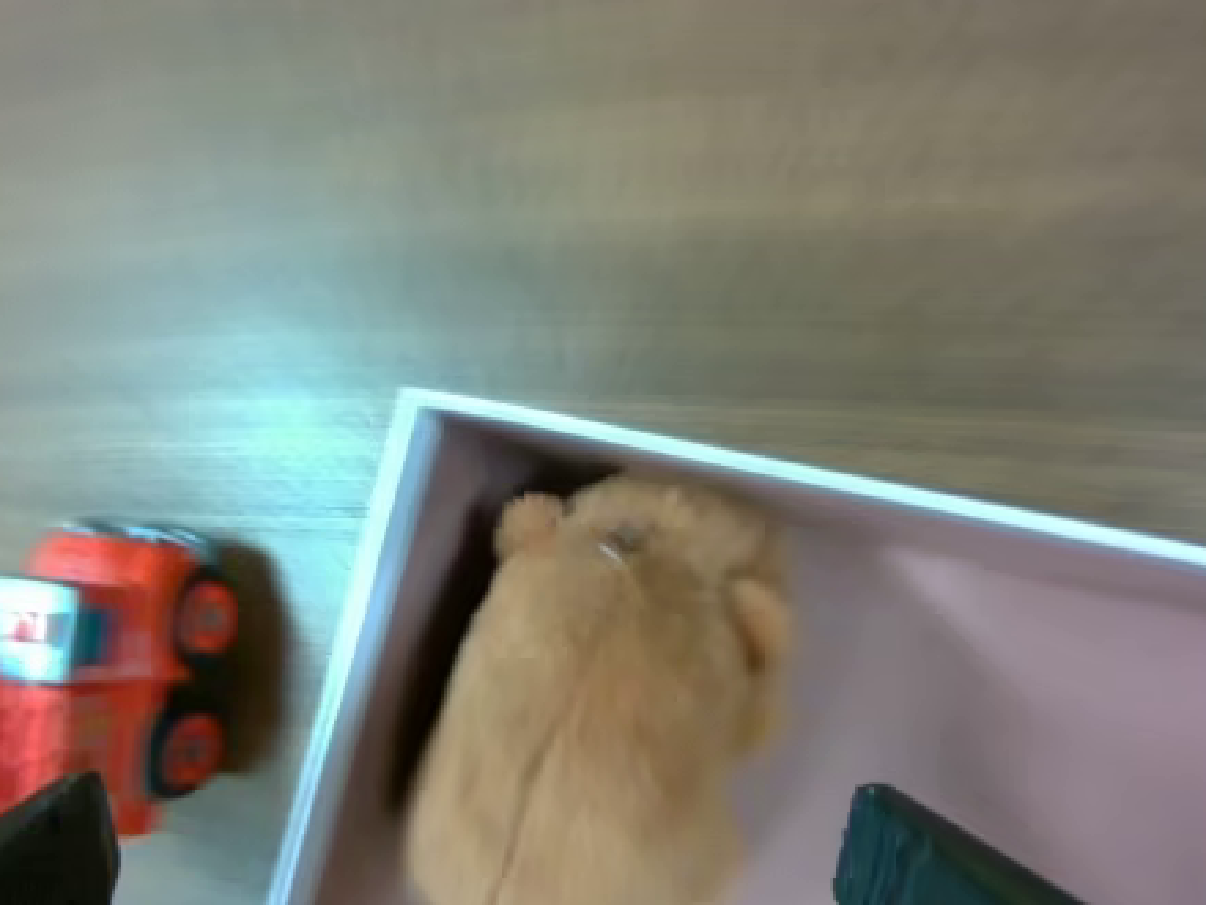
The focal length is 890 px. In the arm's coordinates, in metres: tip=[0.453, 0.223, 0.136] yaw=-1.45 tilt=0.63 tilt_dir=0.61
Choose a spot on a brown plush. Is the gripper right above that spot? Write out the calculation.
Brown plush: pixel (571, 840)
Where the gripper would land: (609, 737)
Gap right in the picture: about -0.007 m
Gap up in the picture: about -0.018 m
Picture right, in the arm's axes = (cos(yaw), sin(yaw)) = (cos(-1.45), sin(-1.45)) = (0.121, -0.993)
Picture up, in the arm's axes = (-sin(yaw), cos(yaw)) = (0.993, 0.121)
Move = gap right * picture right + gap up * picture up = -0.007 * (0.121, -0.993) + (-0.018) * (0.993, 0.121) = (-0.019, 0.005) m
Goal = tip + move = (0.453, 0.223) + (-0.019, 0.005) = (0.434, 0.228) m
Distance to move = sqrt((-0.019)^2 + 0.005^2) = 0.01965 m
Lined up (within 0.02 m)? 0.01965 < 0.02, so yes
